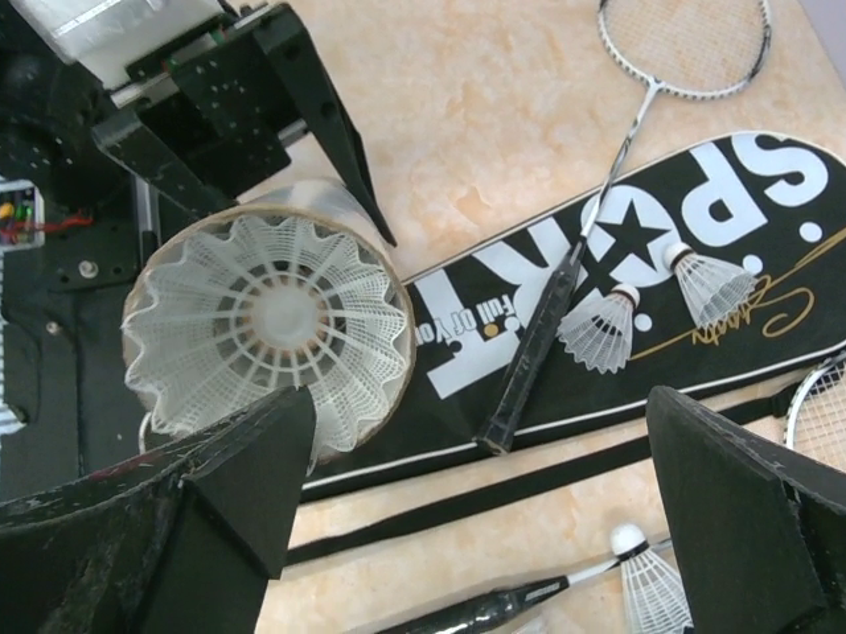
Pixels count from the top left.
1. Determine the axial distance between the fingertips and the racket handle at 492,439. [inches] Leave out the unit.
5.2
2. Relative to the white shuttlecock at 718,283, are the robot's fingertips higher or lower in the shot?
lower
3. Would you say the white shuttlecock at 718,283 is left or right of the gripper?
right
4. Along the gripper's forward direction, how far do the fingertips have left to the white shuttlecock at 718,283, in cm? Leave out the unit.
24.6
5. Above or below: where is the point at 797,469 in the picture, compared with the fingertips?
below
